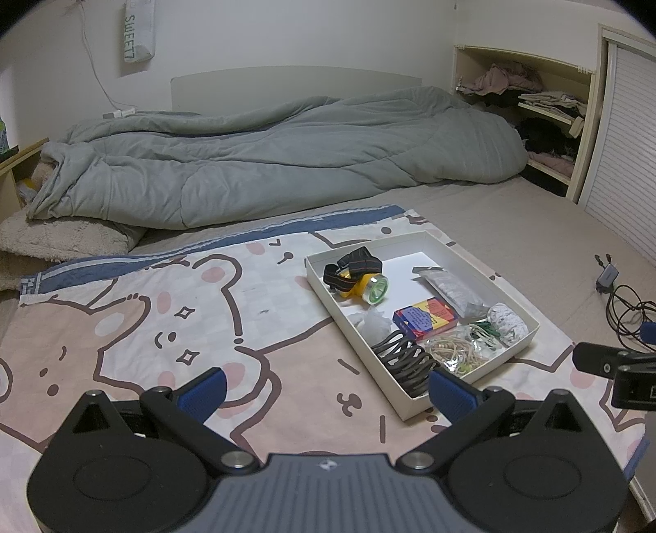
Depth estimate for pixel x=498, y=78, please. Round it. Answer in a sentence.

Relative to the camera, pixel x=498, y=78 sits at a depth of 106 centimeters.

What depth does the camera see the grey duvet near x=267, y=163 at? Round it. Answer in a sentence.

In camera coordinates, the grey duvet near x=267, y=163 has a depth of 77 centimeters.

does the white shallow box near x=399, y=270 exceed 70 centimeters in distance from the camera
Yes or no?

No

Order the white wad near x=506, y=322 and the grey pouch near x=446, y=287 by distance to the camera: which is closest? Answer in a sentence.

Between the grey pouch near x=446, y=287 and the white wad near x=506, y=322, the nearer to the camera turns out to be the white wad.

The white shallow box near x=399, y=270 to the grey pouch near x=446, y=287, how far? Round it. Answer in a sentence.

The direct distance between the white shallow box near x=399, y=270 and the grey pouch near x=446, y=287 works out to 11 centimeters.

